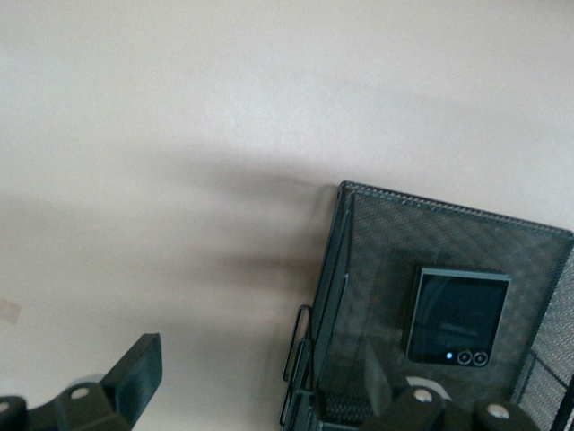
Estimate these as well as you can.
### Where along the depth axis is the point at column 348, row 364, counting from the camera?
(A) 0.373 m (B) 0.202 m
A

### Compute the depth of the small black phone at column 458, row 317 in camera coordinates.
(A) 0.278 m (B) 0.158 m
A

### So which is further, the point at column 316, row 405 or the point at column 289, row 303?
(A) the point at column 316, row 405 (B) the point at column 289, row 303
B

